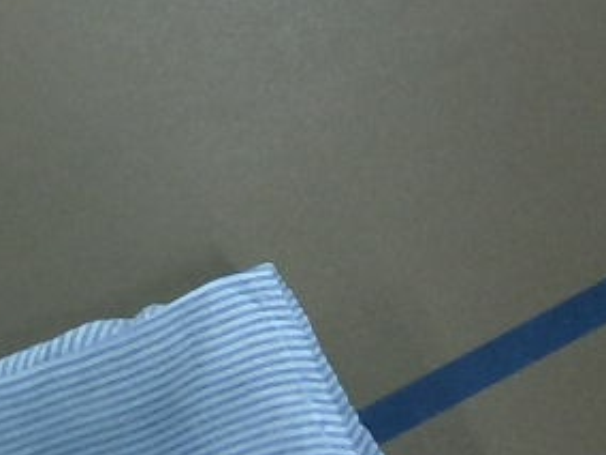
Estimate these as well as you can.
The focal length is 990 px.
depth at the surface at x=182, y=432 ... 10 inches
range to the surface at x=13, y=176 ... 11 inches
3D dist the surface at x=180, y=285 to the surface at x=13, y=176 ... 2 inches
